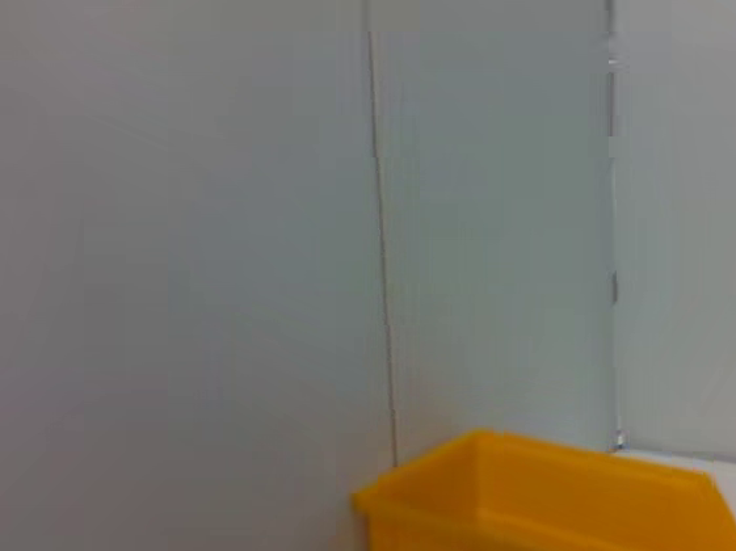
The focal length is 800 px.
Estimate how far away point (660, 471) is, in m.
0.517
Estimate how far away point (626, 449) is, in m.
0.886
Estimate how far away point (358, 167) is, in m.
0.518
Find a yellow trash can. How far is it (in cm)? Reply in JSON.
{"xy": [551, 505], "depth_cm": 57.0}
